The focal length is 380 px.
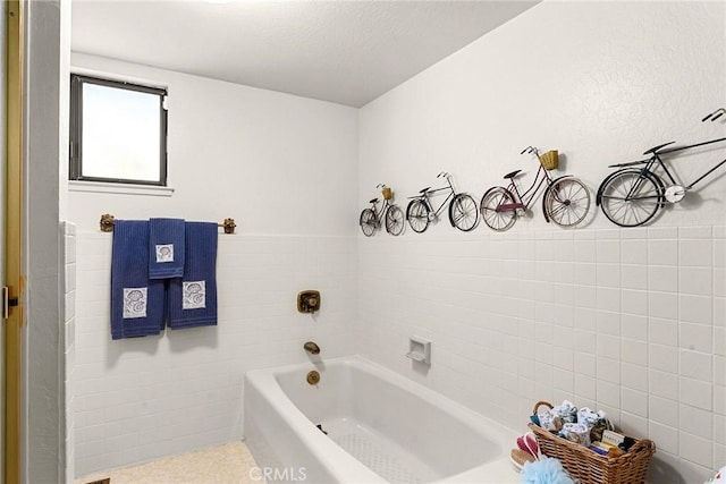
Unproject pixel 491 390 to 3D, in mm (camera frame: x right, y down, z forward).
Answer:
(654, 755, 1951)

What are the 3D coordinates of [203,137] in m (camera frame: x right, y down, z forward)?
(-1.05, -0.69, 2.54)

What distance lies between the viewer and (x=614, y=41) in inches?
57.7

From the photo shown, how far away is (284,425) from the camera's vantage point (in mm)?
1977

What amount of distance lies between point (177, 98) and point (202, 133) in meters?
0.25

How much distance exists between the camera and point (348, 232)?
306cm

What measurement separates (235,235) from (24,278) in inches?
67.0

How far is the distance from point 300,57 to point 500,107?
47.0 inches

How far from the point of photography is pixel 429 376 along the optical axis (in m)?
2.34

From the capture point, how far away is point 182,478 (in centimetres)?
219

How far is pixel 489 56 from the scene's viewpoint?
1.98 m

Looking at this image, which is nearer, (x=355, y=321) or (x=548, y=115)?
(x=548, y=115)

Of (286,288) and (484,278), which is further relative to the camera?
(286,288)

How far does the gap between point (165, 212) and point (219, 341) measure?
0.91m

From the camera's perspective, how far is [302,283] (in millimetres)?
2855

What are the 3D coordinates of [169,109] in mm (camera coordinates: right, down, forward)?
(-1229, -844, 2441)

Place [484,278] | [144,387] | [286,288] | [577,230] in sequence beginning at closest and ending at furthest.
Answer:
[577,230] → [484,278] → [144,387] → [286,288]

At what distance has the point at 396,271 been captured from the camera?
2.66m

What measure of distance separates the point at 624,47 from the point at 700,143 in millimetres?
471

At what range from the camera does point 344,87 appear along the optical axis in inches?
107

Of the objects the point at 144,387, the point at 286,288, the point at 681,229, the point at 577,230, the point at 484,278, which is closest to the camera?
the point at 681,229

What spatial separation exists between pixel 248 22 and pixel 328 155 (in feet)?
3.90

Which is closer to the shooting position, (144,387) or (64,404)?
(64,404)
